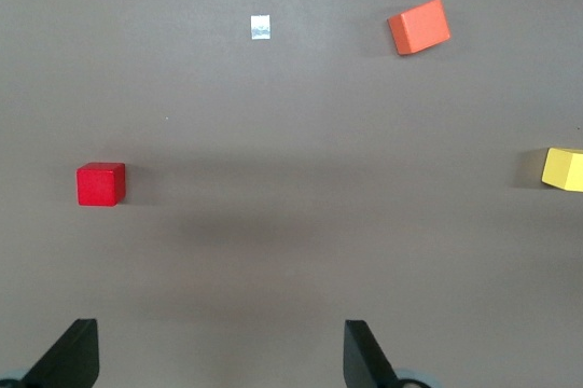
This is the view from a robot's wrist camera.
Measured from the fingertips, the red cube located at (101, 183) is 16 in away.
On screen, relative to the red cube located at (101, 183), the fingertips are lower.
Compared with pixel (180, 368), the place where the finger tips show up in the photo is higher.
